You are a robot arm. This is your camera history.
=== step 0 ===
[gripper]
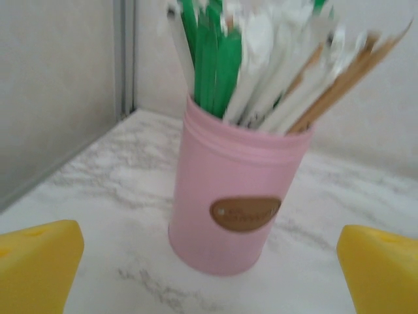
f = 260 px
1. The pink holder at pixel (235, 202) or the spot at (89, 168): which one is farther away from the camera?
The spot at (89, 168).
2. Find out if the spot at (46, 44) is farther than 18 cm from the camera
Yes.
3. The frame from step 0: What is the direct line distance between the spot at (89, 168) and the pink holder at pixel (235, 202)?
23.6 cm.
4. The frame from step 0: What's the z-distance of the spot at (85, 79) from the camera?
40.4 cm.
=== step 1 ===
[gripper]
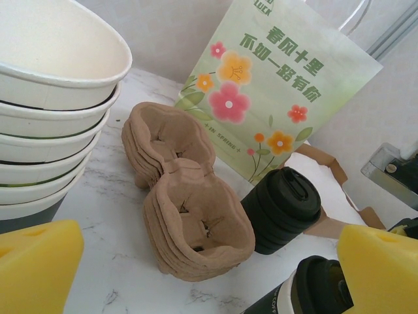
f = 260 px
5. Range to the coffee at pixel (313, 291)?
18.3 cm.
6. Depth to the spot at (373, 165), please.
16.5 cm.
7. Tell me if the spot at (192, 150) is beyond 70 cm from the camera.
No.
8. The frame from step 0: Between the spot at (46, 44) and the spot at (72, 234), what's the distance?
32.0 cm.
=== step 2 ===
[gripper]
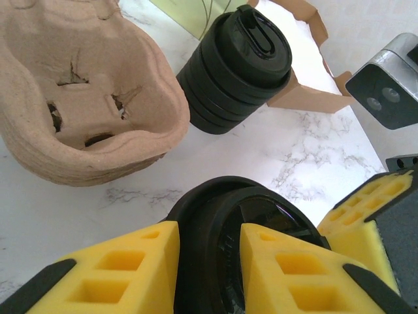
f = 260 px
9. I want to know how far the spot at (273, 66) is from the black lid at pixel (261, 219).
15.6 cm.
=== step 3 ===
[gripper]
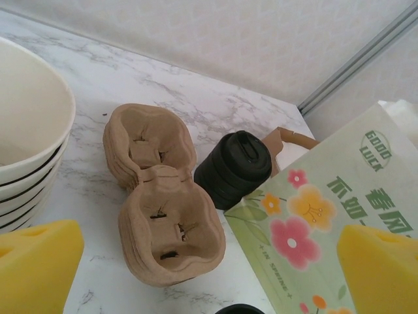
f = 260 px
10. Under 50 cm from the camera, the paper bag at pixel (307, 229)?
Yes.
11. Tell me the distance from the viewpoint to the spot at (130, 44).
52.4 cm.
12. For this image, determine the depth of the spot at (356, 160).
24.9 cm.
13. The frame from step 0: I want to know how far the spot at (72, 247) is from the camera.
8.9 cm.
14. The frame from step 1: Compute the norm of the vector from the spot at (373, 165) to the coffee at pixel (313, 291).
9.9 cm.
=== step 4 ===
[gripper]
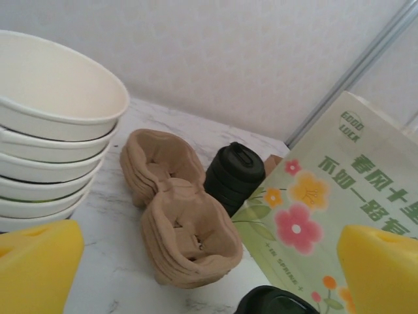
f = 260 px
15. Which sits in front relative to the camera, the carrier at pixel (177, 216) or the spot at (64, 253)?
The spot at (64, 253).
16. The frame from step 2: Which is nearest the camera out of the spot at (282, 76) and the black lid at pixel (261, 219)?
The black lid at pixel (261, 219).
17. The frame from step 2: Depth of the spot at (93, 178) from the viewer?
14.5 cm.
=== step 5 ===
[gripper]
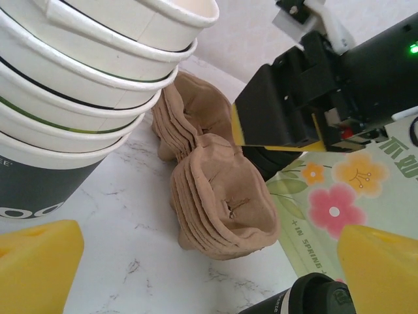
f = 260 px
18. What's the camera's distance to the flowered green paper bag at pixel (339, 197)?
30.7 cm.
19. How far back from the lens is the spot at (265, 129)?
17.8 cm.
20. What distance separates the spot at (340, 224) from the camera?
30.7 cm.
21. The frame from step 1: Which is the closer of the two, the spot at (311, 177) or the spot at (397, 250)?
The spot at (397, 250).
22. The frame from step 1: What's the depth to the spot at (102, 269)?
23.8 cm.
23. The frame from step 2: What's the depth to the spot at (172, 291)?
8.6 cm.
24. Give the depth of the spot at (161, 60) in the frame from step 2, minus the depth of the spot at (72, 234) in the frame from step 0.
9.4 cm.
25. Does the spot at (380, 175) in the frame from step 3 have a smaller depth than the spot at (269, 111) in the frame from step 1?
Yes.
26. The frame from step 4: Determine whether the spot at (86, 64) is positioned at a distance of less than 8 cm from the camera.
No.
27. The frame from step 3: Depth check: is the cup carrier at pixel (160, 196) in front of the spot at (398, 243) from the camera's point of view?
No.
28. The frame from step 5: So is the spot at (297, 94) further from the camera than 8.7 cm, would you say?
Yes.
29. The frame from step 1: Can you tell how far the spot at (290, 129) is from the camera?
39.6 cm.
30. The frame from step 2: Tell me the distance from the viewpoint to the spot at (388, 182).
13.3 cm.
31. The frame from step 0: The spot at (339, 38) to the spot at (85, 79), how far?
38.4 cm.
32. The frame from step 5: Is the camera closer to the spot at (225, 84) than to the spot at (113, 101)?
No.
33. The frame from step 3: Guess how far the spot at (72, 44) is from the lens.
43.5 cm.
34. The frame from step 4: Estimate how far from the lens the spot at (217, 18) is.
54.0 cm.
